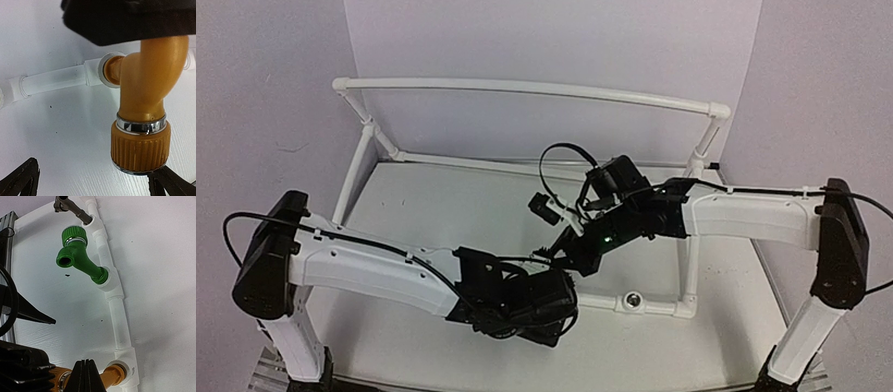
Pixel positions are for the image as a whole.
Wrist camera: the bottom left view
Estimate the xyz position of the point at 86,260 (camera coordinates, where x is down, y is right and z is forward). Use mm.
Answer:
(-43, -15, 176)

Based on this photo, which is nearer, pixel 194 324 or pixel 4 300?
pixel 4 300

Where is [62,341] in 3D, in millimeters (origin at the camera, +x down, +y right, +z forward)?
(92, -67, 253)

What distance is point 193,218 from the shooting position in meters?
0.319

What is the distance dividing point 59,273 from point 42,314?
0.580ft

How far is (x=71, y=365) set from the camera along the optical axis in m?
0.234

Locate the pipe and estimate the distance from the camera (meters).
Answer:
(118, 318), 0.238 meters

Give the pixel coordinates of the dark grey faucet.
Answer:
(71, 206)

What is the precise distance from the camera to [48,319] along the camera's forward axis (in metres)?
0.160

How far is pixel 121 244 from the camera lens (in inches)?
12.41

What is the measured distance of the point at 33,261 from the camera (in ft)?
1.117

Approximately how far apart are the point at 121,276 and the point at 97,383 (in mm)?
241

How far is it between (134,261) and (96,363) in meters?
0.218

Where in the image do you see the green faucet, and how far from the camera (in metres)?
(77, 257), 0.163 metres

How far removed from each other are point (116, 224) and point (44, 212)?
11.09 inches

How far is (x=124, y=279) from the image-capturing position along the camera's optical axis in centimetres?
28.2

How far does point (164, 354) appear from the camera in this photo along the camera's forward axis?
21.7 cm

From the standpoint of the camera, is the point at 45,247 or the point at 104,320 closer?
the point at 104,320

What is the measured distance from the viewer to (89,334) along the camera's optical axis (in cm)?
25.2

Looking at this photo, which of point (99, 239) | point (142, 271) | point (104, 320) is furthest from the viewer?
point (99, 239)
